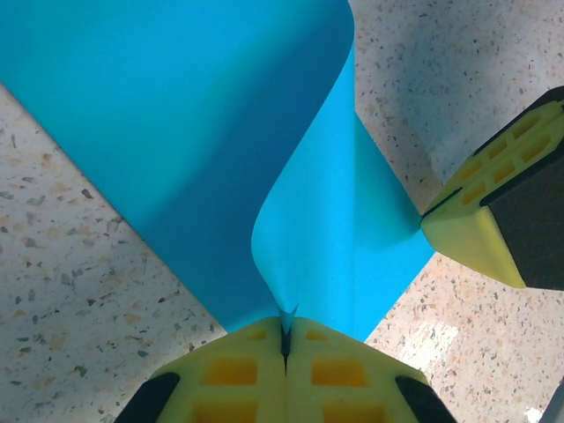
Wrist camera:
[request] Estimate the camera's range to the spot at <485, 191>. Report lengths in millimeters. A rough figure will do.
[reply] 118
[request] Estimate the camera's range to the spot at <397, 347>. Report lengths in millimeters. A rough figure will do.
[reply] 153
[request] Estimate the camera's range to the spot at <7, 249>. Report lengths in millimeters. A rough figure will do.
[reply] 95
[request] Estimate the camera's range to the spot at <477, 310>. Report lengths in millimeters. A rough figure will do.
[reply] 176
[request] Estimate the camera's range to the spot at <411, 348>. Report lengths in millimeters. A rough figure will do.
[reply] 156
[request] Estimate the camera's range to the spot at <137, 127>. Report lengths in millimeters. A rough figure will do.
[reply] 109
[request] What depth would a depth sensor at the camera report for the spot at <160, 371>? Report lengths in millimeters. A rough figure will do.
[reply] 65
